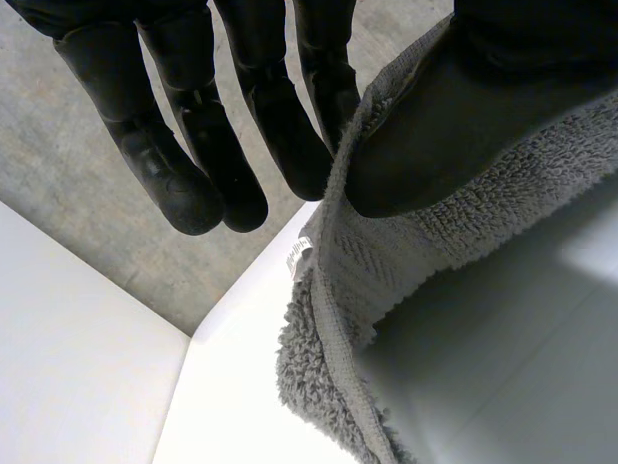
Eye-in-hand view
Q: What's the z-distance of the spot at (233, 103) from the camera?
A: It's about 61.1 cm away.
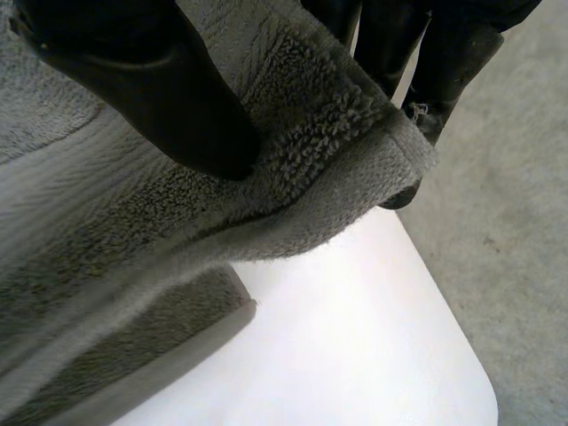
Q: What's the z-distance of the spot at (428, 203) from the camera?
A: It's about 57.8 cm away.
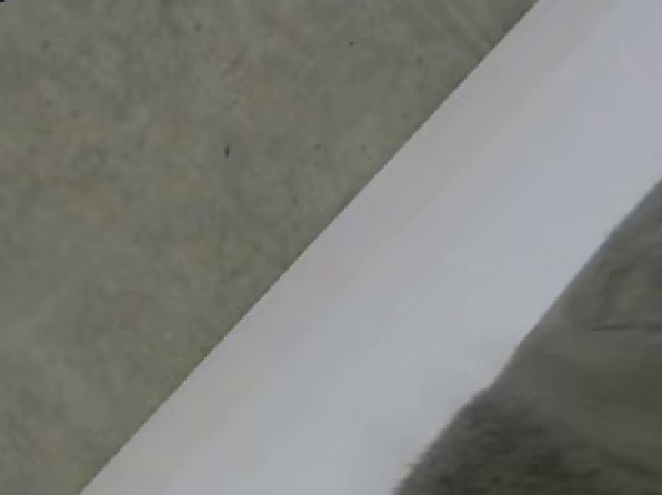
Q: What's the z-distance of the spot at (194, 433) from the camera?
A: It's about 57.3 cm away.
